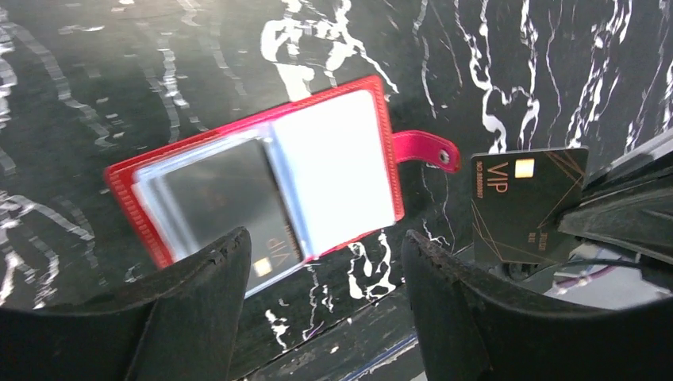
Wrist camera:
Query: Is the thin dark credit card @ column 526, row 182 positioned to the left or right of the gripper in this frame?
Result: right
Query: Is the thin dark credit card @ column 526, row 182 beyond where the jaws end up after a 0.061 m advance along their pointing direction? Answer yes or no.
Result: no
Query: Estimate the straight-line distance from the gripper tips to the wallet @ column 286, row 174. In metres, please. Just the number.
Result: 0.059
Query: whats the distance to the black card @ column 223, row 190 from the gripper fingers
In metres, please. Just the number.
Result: 0.065
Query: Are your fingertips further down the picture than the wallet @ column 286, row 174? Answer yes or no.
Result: yes
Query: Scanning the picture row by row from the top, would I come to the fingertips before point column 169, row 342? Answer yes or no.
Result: yes
